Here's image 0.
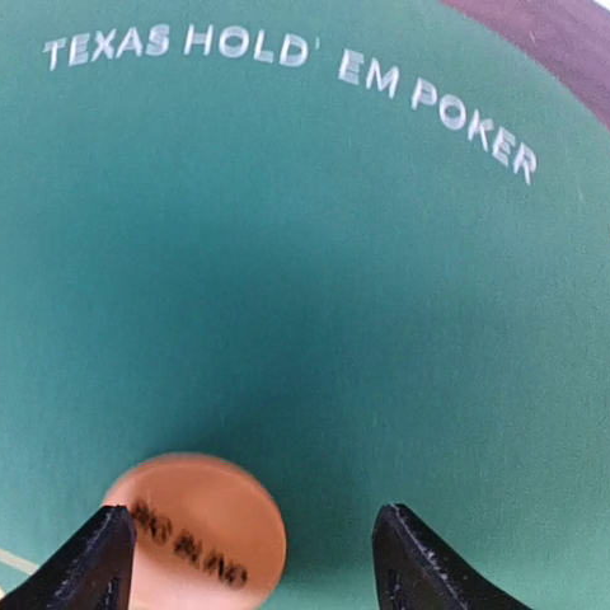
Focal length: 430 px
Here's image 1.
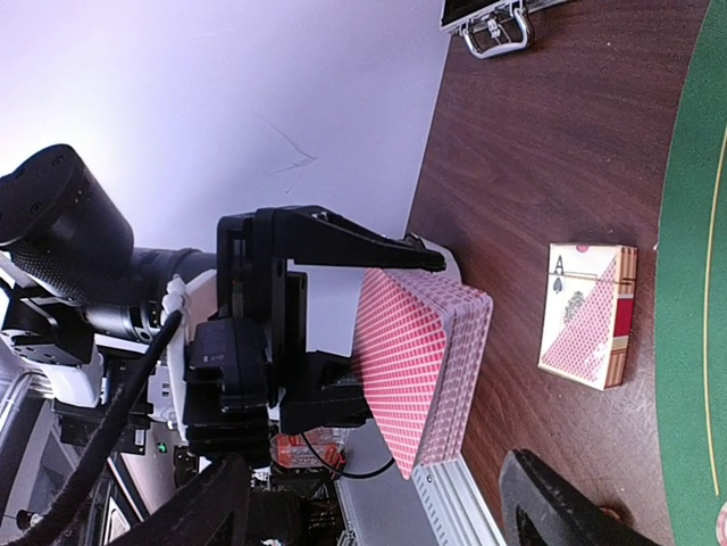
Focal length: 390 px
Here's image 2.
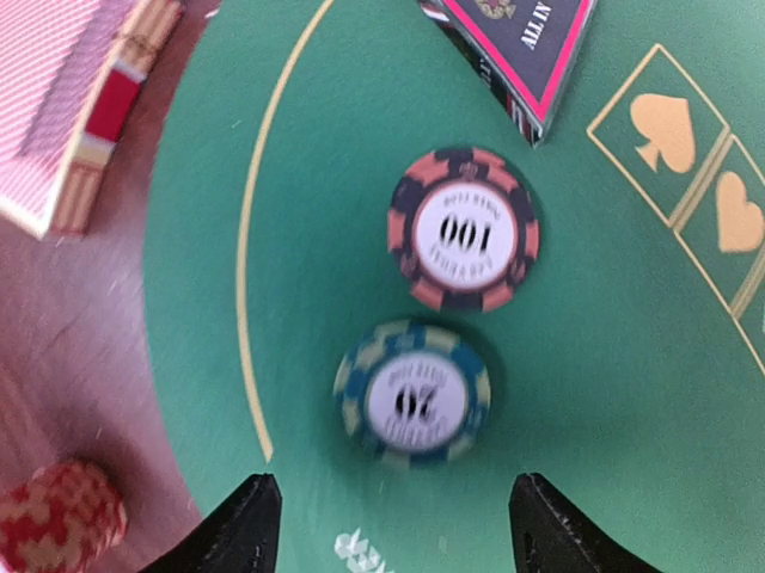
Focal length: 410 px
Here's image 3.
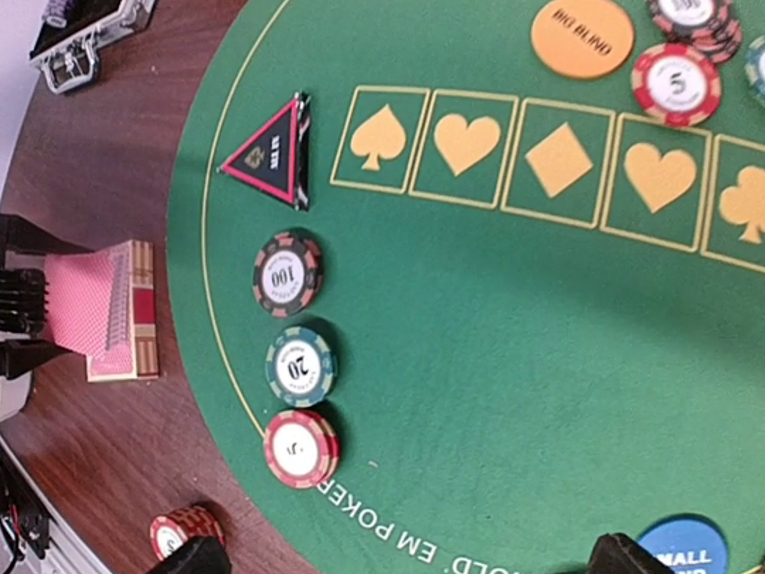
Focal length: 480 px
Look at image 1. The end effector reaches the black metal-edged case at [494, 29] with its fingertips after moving 12.0 cm right, 17.7 cm up and 32.0 cm forward.
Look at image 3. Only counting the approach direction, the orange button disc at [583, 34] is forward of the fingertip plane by 16.5 cm.
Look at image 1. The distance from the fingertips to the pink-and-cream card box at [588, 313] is 19.2 cm.
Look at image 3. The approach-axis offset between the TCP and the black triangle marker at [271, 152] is 19.7 cm.
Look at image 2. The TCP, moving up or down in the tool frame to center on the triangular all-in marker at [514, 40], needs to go 11.1 cm up.
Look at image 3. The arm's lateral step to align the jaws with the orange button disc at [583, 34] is 8.4 cm right.
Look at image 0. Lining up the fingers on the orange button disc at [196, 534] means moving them 1.4 cm left and 0.2 cm down.
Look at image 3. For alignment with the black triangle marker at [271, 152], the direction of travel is left.
